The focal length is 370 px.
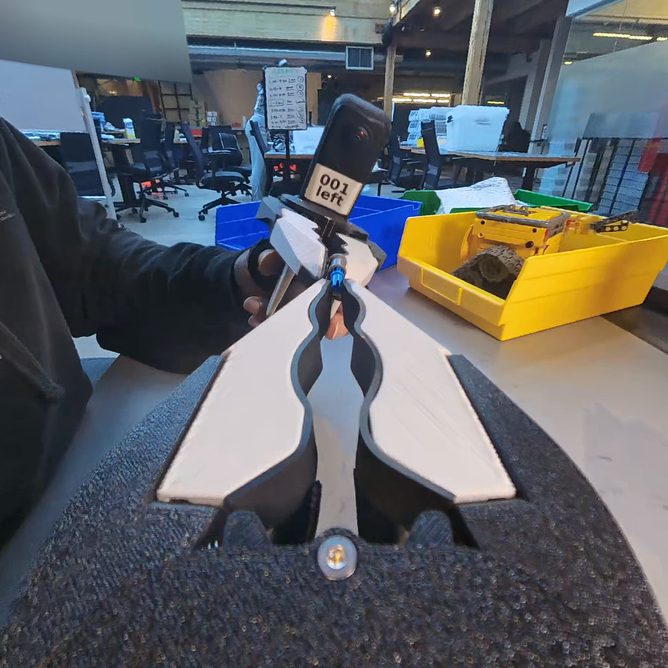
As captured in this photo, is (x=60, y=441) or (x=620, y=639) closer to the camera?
(x=620, y=639)

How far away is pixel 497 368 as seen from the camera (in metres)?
0.365

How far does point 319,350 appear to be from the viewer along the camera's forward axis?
4.15 inches

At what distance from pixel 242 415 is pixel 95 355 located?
38.9 centimetres

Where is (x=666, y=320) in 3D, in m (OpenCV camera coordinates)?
(0.426, -0.019, 0.461)

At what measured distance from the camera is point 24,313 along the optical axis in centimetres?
25.4

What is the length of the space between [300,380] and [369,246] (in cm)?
18.0

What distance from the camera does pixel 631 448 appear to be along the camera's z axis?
0.273 m

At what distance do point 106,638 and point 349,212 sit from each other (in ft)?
0.960

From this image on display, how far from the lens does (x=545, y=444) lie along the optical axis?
72mm

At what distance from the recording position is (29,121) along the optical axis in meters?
2.200

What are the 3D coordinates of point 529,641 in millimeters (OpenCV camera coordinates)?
(23, 37, 45)

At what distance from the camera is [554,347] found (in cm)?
40.3

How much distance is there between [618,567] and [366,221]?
52.1cm

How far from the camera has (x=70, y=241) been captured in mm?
339

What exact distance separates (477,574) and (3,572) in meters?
0.260

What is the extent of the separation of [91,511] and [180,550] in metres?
0.018

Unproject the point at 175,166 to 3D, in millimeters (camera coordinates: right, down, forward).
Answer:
(-1950, -2081, 4495)

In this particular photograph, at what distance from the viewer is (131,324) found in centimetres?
38.2
